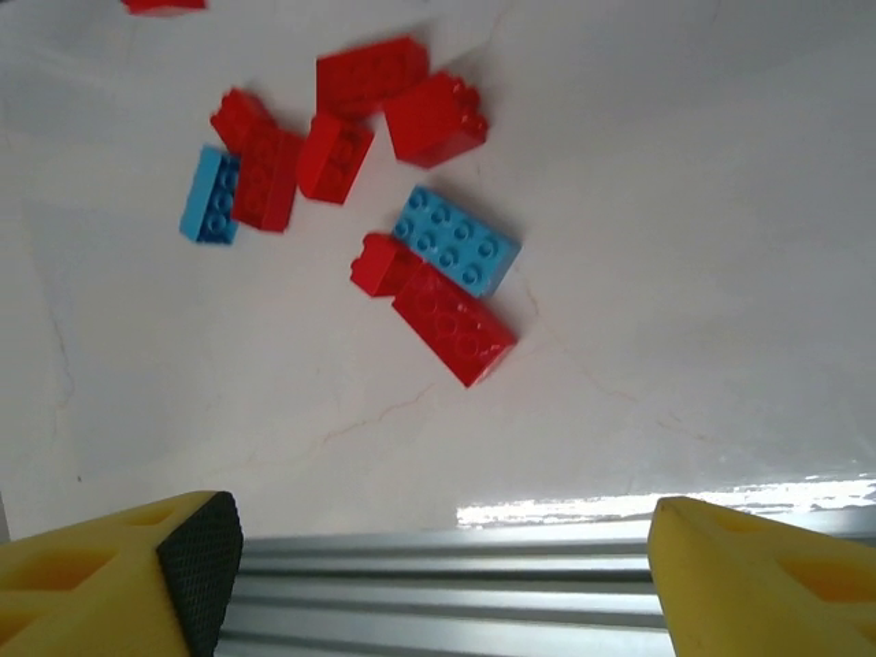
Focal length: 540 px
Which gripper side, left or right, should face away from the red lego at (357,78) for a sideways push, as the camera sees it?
right
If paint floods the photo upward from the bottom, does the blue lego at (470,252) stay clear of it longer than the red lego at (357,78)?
no
